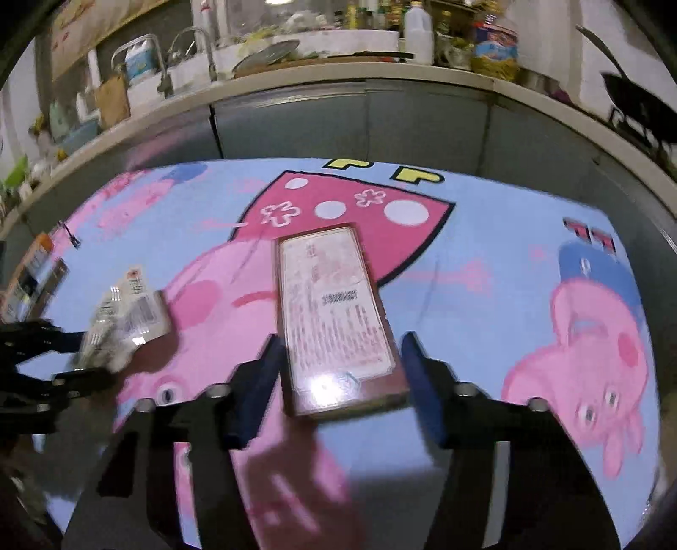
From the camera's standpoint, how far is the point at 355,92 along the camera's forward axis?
1.699ft

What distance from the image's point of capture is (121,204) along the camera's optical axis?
341 millimetres

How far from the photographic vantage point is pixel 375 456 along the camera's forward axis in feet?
0.353

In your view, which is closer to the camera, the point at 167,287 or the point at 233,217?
the point at 167,287

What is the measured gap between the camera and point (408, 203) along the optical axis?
236 millimetres

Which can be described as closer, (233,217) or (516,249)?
(516,249)

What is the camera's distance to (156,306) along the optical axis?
150 mm

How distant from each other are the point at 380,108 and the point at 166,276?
607 millimetres

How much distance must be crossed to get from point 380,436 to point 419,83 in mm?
711

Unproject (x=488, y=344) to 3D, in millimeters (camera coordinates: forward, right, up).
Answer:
(138, 91, -42)

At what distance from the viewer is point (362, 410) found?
0.407ft

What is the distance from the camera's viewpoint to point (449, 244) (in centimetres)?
19.5

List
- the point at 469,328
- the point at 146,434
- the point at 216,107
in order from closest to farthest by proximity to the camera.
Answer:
the point at 146,434 < the point at 469,328 < the point at 216,107

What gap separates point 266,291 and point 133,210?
0.328 metres

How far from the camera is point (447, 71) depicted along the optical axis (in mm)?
468

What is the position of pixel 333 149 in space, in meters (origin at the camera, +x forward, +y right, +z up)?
(0.626, -0.019, 0.333)

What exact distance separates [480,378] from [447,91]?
2.301ft

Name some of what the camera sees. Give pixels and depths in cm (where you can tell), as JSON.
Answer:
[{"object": "flat rectangular box", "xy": [330, 305], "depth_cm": 15.1}, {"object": "orange packet", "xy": [34, 271]}]
